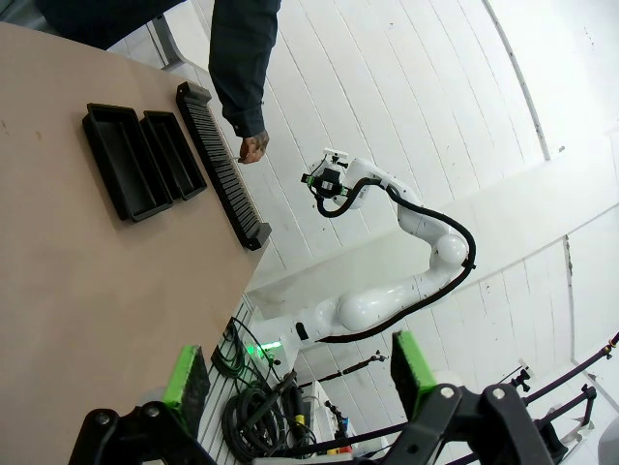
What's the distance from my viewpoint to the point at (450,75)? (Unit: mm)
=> 1843mm
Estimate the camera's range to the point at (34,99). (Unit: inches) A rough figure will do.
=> 13in
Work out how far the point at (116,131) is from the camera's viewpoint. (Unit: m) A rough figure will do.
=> 0.51m
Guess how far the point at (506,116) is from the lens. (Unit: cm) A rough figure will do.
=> 186cm
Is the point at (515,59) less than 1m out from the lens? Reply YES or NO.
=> NO
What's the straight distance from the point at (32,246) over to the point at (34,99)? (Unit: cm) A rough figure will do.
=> 20cm
